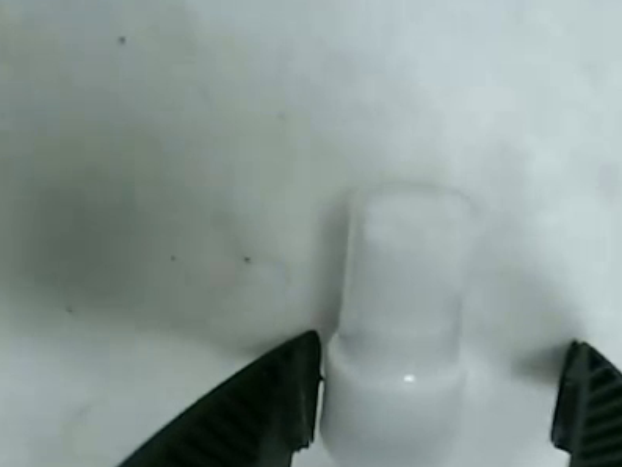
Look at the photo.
Question: What distance separates pixel (267, 284) from the camera in cm?
Answer: In this image, the depth of pixel (267, 284) is roughly 11.6 cm.

Question: what depth is pixel (93, 428) at
Measure in cm.
Answer: From the lens, pixel (93, 428) is about 13.5 cm away.

Question: Compute the depth of pixel (21, 16) in camera coordinates. Measure in cm.
Answer: The depth of pixel (21, 16) is 10.4 cm.

Question: What is the Euclidean distance between pixel (267, 284) and pixel (190, 229) in cm?
Answer: The distance from pixel (267, 284) to pixel (190, 229) is 1.5 cm.

Question: Quick one: depth of pixel (353, 223) in cm?
Answer: The camera is separated from pixel (353, 223) by 10.7 cm.

Question: What's the depth of pixel (282, 229) in this frame in cm?
Answer: Measured from the camera, pixel (282, 229) is 11.1 cm away.

Question: In this picture, how far from the camera is pixel (190, 229) in cm?
Answer: The distance from the camera to pixel (190, 229) is 11.4 cm.

Question: how far away is pixel (165, 358) from the camera in this shot
Measure in cm.
Answer: Pixel (165, 358) appears at a camera distance of 12.5 cm.

